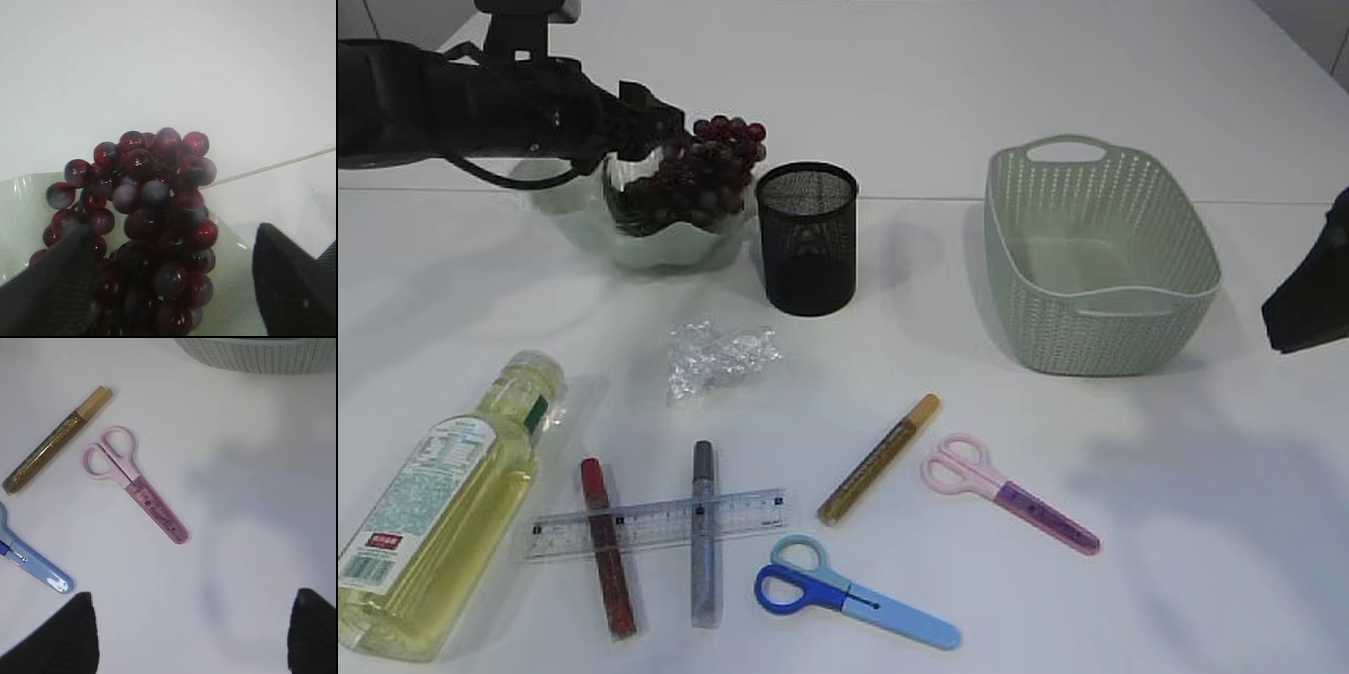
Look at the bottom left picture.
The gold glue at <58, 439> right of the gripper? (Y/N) N
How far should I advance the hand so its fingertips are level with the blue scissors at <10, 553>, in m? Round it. The blue scissors at <10, 553>: 0.22 metres.
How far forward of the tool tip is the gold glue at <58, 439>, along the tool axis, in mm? 259 millimetres.
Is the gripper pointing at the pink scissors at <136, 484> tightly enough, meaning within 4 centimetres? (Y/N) N
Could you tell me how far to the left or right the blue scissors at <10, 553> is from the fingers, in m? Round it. 0.16 metres left or so.
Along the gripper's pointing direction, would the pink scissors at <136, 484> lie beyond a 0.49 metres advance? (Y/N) N
